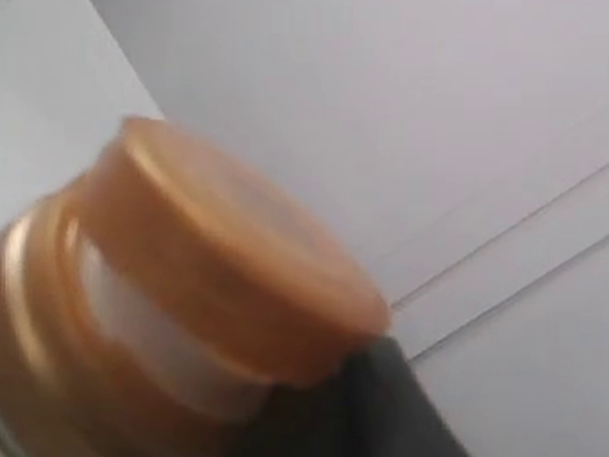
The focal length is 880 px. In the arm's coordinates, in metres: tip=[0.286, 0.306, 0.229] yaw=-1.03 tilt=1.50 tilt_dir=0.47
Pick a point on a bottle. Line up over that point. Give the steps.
Bottle: pixel (41, 420)
Spot straight below the gripper: below the picture
Error right in the picture ≈ -0.031 m
Error up in the picture ≈ -0.014 m, ignoring height (the point only appears above the landing spot because of the viewpoint)
Picture right, in the arm's axes = (cos(yaw), sin(yaw)) = (cos(-1.03), sin(-1.03)) = (0.515, -0.857)
Picture up, in the arm's axes = (-sin(yaw), cos(yaw)) = (0.857, 0.515)
Move = error right × picture right + error up × picture up = -0.031 × (0.515, -0.857) + (-0.014) × (0.857, 0.515) = (-0.028, 0.019) m
Target = tip + move = (0.286, 0.306) + (-0.028, 0.019) = (0.258, 0.325) m
Distance to move = √((-0.028)² + 0.019²) = 0.034 m
Lined up before the move (within 0.02 m)? 0.034 ≥ 0.02, so no
